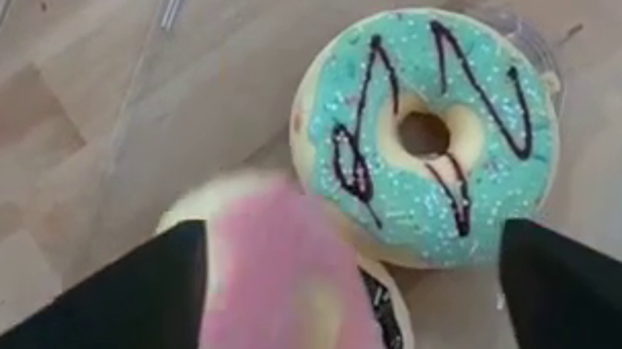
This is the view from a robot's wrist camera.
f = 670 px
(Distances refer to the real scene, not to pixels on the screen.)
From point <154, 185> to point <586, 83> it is 15.6 cm.
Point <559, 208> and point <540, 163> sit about 4.0 cm from each other.
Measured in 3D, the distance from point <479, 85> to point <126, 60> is 12.6 cm.
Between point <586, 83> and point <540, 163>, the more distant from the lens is point <586, 83>.
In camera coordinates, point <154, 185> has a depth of 23.7 cm.
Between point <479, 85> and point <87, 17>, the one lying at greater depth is point <87, 17>.
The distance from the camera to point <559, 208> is 22.9 cm.
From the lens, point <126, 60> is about 24.0 cm away.
